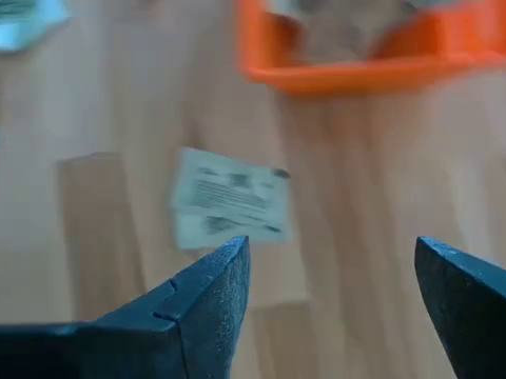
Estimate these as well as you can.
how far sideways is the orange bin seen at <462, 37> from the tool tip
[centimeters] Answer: right by 6.6 centimeters
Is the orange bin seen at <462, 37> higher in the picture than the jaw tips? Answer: yes
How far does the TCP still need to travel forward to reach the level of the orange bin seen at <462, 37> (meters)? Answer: 0.085 meters
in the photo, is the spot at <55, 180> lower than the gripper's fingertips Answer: no
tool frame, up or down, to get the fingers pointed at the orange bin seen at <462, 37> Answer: up
